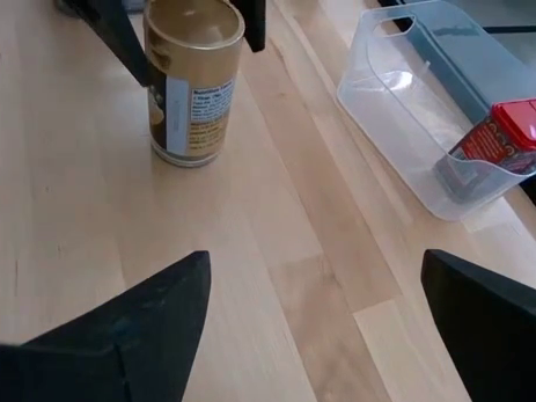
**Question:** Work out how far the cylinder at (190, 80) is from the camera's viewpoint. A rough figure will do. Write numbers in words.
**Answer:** Nine inches.

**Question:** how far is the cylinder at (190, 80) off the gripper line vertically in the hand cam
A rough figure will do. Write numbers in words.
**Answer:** Up by two inches.

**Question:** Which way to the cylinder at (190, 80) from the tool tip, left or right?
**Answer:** Left.

